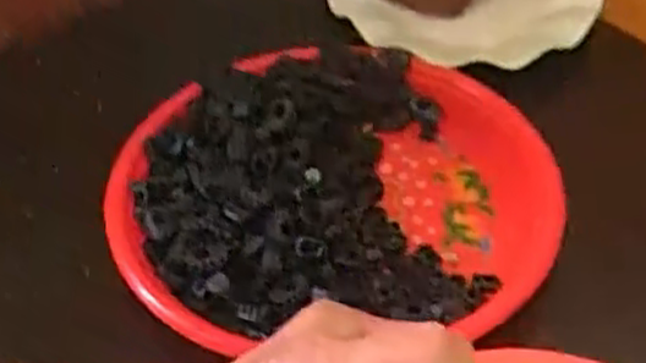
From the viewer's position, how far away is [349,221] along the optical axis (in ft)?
1.68

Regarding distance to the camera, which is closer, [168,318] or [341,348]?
[341,348]

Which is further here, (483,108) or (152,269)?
(483,108)

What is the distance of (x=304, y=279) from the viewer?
0.47m

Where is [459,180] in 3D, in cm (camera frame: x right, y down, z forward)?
(8.0, -0.1, 54.6)

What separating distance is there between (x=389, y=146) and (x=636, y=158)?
0.635ft

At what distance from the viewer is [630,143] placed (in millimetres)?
630

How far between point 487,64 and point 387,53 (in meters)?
0.07

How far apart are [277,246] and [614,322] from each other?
42.2 cm

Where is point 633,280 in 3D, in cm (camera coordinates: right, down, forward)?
(25.0, 8.0, 74.9)

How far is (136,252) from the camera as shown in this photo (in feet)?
1.61

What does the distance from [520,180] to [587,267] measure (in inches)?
9.49

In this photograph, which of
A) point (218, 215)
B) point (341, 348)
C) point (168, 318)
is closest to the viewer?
point (341, 348)

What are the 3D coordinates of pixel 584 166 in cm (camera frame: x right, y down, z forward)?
(18.8, -1.1, 67.0)

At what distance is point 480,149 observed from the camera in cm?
54.7

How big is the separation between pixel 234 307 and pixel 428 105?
187 millimetres

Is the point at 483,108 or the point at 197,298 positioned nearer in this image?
the point at 197,298

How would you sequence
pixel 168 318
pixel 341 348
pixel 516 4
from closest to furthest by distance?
pixel 341 348 → pixel 168 318 → pixel 516 4

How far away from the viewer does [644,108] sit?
0.60m

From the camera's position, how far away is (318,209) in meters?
0.52

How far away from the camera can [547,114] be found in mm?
631

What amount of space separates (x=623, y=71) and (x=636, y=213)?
14.2 centimetres

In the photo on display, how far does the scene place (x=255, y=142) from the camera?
1.740 feet
